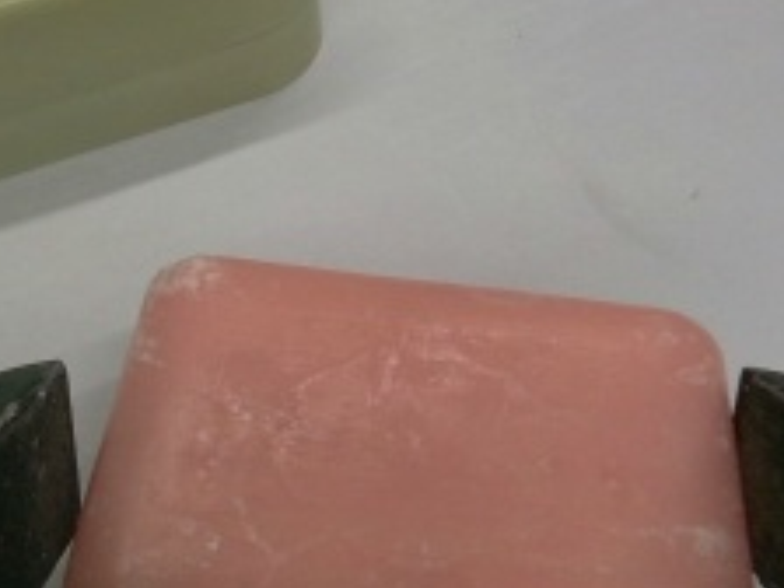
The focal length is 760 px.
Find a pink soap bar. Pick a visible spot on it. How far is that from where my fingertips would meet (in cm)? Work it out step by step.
Where the fingertips would meet: at (387, 408), depth: about 11.4 cm
Pink soap bar: at (411, 523), depth: about 7.6 cm
Forward = object depth - fingertip depth = 7.6 - 11.4 = -3.8 cm
Right of the fingertips: about -0.1 cm
Down from the fingertips: about 0.9 cm
Straight-line distance = sqrt(forward^2 + right^2 + down^2) = sqrt((-3.8)^2 + (-0.1)^2 + 0.9^2) = 3.9 cm
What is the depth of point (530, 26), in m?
0.162
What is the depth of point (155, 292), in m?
0.088
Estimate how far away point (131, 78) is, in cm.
13.6
